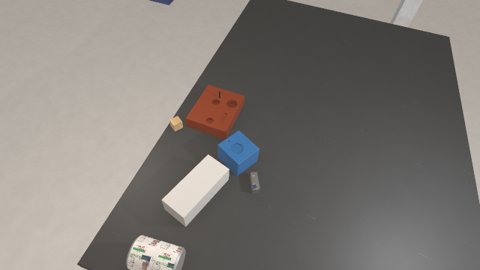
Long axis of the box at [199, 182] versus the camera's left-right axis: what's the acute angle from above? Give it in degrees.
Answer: 53 deg
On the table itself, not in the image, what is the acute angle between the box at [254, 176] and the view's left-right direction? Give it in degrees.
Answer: 83 deg
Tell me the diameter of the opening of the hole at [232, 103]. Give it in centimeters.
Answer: 3.6 centimeters
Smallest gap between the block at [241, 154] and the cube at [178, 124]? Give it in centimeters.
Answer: 15.8 centimeters
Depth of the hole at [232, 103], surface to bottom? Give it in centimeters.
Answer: 1.9 centimeters
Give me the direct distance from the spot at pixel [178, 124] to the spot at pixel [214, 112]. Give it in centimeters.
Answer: 11.9 centimeters
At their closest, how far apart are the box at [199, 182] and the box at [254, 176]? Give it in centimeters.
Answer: 6.1 centimeters
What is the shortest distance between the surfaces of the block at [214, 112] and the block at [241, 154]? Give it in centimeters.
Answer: 3.4 centimeters
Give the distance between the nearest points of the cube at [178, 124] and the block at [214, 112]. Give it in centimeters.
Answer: 1.2 centimeters
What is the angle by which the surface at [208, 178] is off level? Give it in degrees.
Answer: 0 deg
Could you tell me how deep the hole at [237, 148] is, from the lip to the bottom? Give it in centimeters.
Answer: 0.4 centimeters
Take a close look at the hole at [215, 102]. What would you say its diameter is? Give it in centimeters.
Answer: 2.6 centimeters
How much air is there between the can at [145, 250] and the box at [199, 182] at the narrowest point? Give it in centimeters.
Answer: 5.9 centimeters
